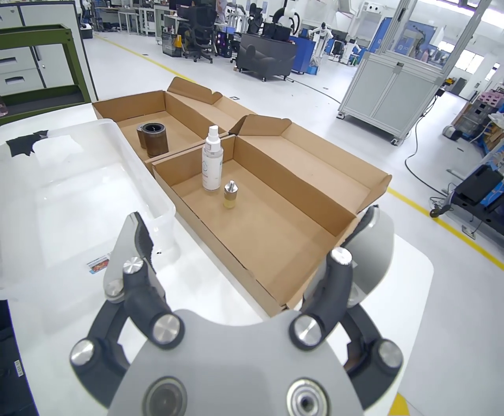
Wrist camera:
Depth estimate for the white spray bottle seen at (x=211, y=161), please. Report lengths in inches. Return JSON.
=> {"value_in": 13.9}
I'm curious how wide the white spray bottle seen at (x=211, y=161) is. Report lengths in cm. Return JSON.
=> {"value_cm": 3.8}
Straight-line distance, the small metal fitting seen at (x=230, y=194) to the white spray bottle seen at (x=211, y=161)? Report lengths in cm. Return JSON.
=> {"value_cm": 7.1}
